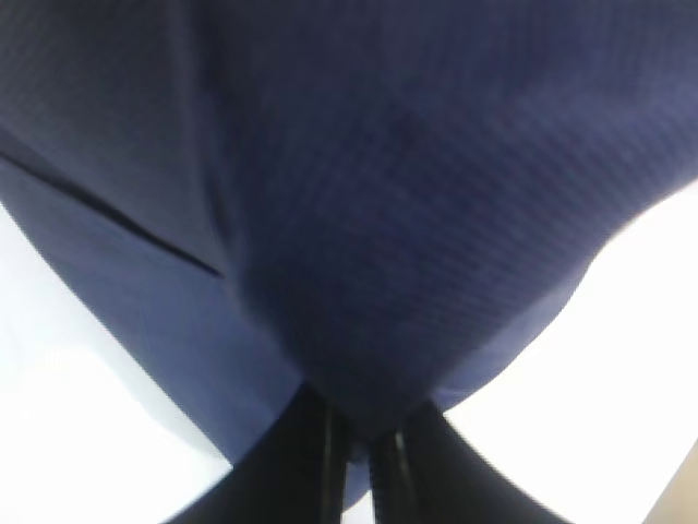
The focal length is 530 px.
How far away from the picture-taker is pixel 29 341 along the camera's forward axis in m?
0.226

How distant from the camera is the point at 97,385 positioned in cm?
22.6

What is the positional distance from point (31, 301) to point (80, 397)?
46mm

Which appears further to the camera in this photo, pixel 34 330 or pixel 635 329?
pixel 635 329

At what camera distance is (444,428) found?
85mm

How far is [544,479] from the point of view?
256 millimetres

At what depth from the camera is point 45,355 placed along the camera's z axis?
22.5cm

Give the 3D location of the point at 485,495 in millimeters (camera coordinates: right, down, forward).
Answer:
(17, 31, 66)

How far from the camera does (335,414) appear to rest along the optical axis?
8.9 centimetres

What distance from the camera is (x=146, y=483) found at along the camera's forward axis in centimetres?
21.9

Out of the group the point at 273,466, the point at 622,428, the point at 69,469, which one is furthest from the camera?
the point at 622,428

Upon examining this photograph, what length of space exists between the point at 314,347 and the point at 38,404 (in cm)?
16.3

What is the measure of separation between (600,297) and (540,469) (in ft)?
0.321

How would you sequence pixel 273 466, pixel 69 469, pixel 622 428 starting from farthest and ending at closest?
pixel 622 428
pixel 69 469
pixel 273 466

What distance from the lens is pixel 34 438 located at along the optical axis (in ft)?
0.707

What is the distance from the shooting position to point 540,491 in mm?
254

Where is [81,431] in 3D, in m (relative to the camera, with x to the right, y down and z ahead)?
(-0.109, 0.076, 0.220)

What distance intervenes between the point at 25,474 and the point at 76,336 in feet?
0.180

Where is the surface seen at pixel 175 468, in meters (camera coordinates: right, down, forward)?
(-0.072, 0.092, 0.223)

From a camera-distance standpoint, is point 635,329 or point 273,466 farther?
point 635,329

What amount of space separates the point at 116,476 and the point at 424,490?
19.2 centimetres

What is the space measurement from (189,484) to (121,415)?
4.0 cm
